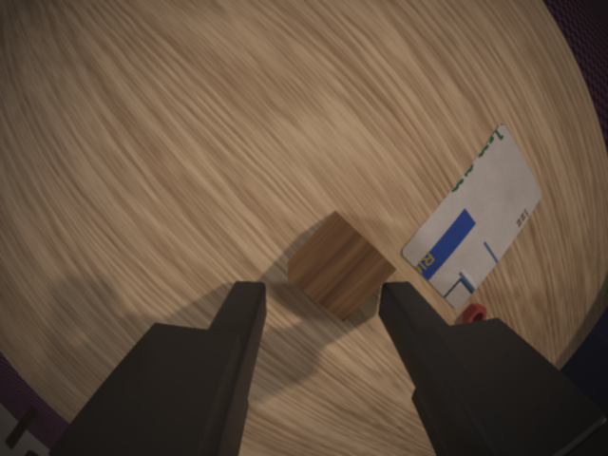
depth of the block @ (338, 267):
3.6 inches
further back: the card @ (475, 220) or the spot at pixel (594, 281):
the spot at pixel (594, 281)
extra depth of the spot at pixel (443, 315) over the spot at pixel (140, 212):
0.9 inches
nearer to lens (the spot at pixel (462, 84) / the nut @ (472, 312)):
the spot at pixel (462, 84)
the nut @ (472, 312) to the block @ (338, 267) straight line:
3.5 inches
